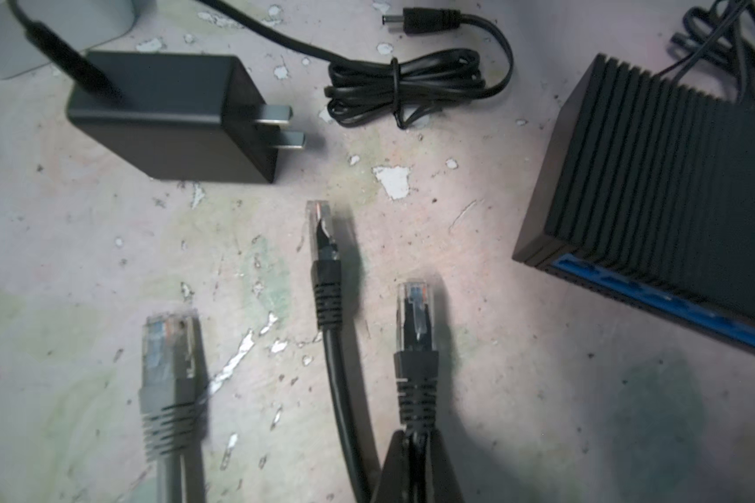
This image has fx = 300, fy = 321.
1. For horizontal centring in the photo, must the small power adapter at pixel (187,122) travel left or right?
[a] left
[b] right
b
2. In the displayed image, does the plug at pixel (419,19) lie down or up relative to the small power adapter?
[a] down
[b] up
b
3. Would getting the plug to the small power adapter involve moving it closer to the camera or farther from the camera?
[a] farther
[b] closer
b
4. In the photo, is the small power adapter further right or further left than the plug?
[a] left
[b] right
a
